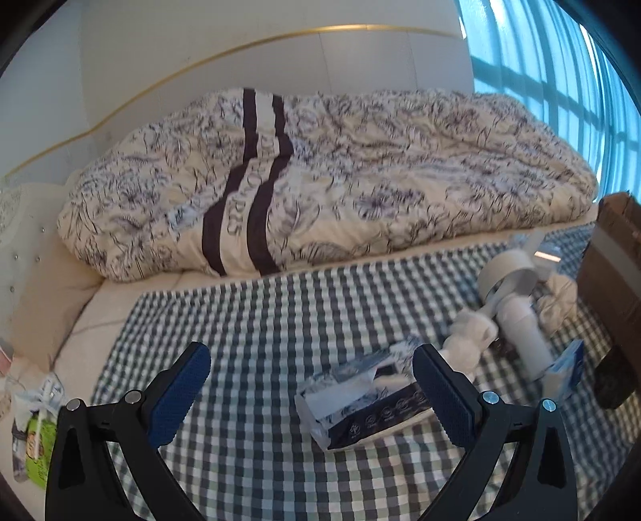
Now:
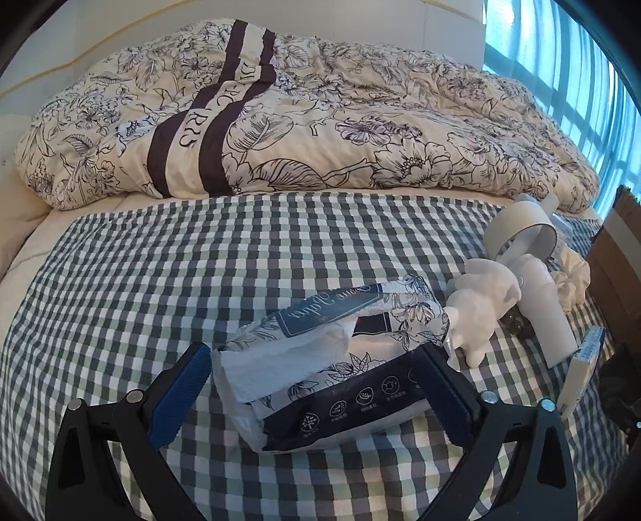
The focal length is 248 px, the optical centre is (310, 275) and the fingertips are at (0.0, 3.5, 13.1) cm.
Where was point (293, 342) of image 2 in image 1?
[342, 386]
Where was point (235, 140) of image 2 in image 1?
[275, 228]
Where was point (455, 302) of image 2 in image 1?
[447, 345]
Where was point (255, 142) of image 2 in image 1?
[292, 230]
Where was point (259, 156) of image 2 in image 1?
[297, 242]
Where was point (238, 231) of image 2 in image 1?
[292, 306]
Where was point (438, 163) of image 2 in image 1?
[440, 222]
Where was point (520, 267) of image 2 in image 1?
[504, 305]
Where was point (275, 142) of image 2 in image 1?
[308, 228]
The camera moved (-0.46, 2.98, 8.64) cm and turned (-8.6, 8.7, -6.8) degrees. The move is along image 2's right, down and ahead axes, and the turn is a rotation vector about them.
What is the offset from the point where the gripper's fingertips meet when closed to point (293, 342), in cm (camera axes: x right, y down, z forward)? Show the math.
In image 1: (342, 386)
Lens distortion: small
Without the rotation = (342, 386) rotated by (8.6, -8.7, 6.8) degrees = (293, 344)
Parallax in y = 344 − 342 = 2 px, too small to triangulate
Depth ≈ 9.8 cm
Right of the camera = (x − centre x) × depth ÷ focal length = (293 − 310) × 9.8 ÷ 248 = -0.7 cm
Down from the camera = (y − centre y) × depth ÷ focal length = (342 − 275) × 9.8 ÷ 248 = 2.6 cm
Offset = (right, down, depth) − fingertips = (-0.7, 2.6, 9.8) − (0.0, 3.5, 13.1) = (-0.7, -0.9, -3.3) cm
Between the fingers? maybe
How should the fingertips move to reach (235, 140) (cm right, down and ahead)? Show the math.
In image 1: (275, 228)
Lens distortion: too large to triangulate
Depth ≈ 26.4 cm
Right of the camera ≈ -9.4 cm
Down from the camera ≈ -16.8 cm
Offset = (right, down, depth) − fingertips = (-9.4, -16.8, 26.4) − (0.0, 3.5, 13.1) = (-9.4, -20.3, 13.3) cm
Between the fingers? no
